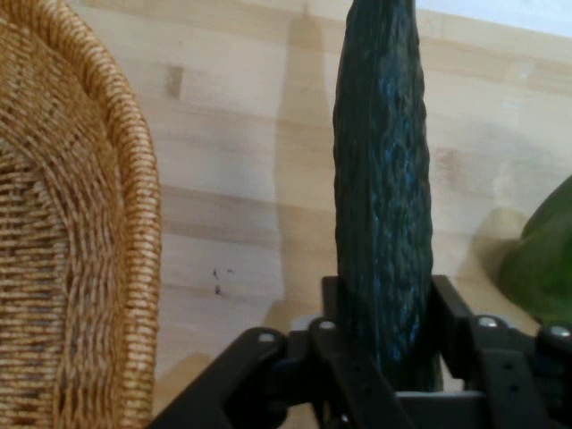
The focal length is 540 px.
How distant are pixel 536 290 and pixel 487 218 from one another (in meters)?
0.06

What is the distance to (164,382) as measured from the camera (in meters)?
0.23

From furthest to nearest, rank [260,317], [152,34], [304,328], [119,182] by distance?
[152,34]
[260,317]
[119,182]
[304,328]

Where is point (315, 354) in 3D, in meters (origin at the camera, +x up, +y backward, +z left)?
(-0.034, -0.130, -0.007)

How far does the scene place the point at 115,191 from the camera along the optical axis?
20.7cm

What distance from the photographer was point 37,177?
0.820ft

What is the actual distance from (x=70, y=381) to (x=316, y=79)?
0.19 meters

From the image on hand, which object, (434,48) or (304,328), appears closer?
(304,328)

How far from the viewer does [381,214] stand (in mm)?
160

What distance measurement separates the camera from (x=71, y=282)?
23.6cm

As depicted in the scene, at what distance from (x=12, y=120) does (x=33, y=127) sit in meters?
0.01

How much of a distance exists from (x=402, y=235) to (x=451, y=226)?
0.12 meters

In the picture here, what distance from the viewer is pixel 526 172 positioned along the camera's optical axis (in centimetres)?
29.1

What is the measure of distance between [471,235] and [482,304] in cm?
3.5

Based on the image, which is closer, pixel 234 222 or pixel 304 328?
pixel 304 328

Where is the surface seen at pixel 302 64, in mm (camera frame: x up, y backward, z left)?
(83, -299, -9)

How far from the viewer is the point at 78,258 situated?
239mm

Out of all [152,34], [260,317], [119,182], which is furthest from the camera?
[152,34]

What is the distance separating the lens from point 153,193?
183 millimetres

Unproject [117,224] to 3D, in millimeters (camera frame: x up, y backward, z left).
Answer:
(-4, -213, 66)

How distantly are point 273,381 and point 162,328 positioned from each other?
0.397ft

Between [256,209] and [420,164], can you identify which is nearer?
[420,164]

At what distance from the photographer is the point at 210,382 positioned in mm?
114
